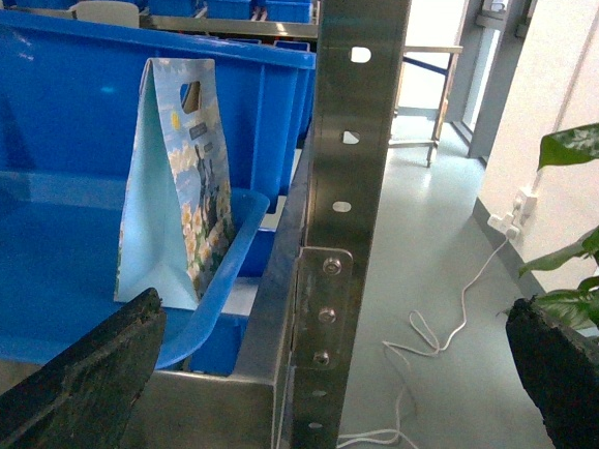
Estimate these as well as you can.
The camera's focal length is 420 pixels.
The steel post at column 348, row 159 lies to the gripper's right.
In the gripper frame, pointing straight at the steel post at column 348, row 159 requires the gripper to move down.
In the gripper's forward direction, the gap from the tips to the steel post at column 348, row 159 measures 17 centimeters.
